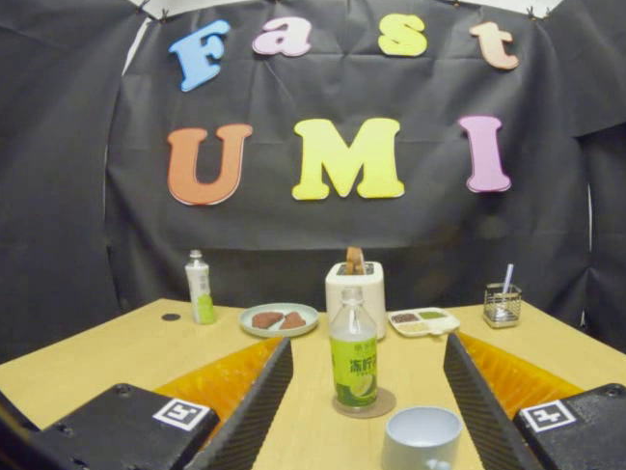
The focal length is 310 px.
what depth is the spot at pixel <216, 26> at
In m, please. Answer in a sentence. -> The spot at pixel <216, 26> is at a depth of 0.900 metres.
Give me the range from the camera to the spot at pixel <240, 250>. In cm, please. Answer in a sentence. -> The camera is separated from the spot at pixel <240, 250> by 89.8 centimetres.
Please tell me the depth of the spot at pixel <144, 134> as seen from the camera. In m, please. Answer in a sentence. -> The depth of the spot at pixel <144, 134> is 0.902 metres.
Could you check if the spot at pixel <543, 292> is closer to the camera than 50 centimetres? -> No.
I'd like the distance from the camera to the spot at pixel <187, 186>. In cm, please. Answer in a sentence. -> The spot at pixel <187, 186> sits 91.2 centimetres from the camera.
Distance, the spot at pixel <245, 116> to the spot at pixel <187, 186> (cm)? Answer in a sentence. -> The 3D distance between the spot at pixel <245, 116> and the spot at pixel <187, 186> comes to 31.0 centimetres.
